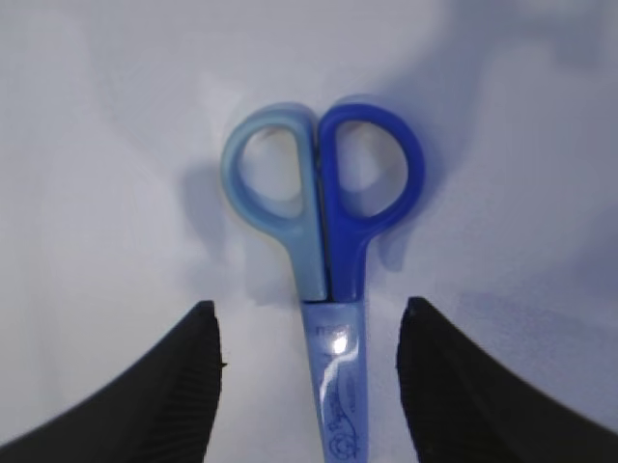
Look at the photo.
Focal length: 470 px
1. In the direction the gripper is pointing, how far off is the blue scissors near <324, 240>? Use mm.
Around 18 mm to go.
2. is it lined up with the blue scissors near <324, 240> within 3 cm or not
Yes
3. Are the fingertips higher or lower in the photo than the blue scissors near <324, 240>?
In the photo, the fingertips appear lower than the blue scissors near <324, 240>.
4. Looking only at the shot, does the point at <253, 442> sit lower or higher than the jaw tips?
In the shot, the point at <253, 442> appears lower than the jaw tips.
